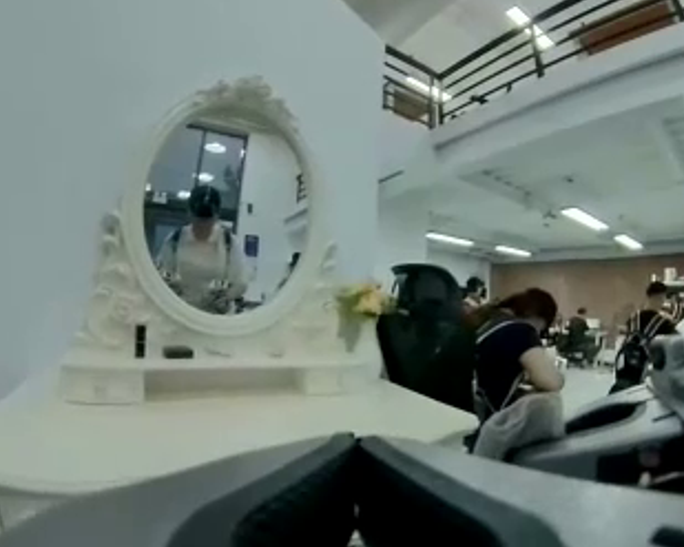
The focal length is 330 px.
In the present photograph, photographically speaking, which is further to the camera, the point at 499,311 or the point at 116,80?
the point at 499,311

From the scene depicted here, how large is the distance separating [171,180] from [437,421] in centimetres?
87.9

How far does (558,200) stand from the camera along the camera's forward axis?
3.969 meters

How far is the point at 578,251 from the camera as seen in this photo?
15.937 feet

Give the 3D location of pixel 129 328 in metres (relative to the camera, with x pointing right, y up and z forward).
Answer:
(-0.499, -0.130, 0.711)

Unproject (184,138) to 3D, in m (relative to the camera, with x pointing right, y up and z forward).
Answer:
(-0.425, 0.361, 0.819)

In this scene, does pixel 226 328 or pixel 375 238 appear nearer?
pixel 226 328

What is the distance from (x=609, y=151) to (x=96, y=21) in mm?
3895

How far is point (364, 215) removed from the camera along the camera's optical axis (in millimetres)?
1067

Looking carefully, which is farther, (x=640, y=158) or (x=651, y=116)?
(x=640, y=158)

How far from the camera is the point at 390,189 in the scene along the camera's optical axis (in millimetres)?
4048

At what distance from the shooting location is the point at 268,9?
36.24 inches

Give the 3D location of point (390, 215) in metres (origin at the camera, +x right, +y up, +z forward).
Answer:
(0.663, 0.791, 4.473)

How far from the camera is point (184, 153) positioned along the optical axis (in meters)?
0.823

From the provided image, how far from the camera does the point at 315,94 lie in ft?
3.253

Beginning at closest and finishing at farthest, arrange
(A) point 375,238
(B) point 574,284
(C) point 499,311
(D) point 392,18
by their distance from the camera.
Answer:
1. (A) point 375,238
2. (C) point 499,311
3. (D) point 392,18
4. (B) point 574,284

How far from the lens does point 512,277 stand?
5.056 m

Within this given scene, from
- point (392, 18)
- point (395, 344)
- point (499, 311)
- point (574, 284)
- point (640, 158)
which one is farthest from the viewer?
point (574, 284)

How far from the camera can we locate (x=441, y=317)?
1020mm

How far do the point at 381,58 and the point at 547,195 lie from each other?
381.8 cm

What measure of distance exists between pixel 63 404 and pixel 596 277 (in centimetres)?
686.9

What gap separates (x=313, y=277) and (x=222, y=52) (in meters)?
0.720

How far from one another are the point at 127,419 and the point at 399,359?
900mm
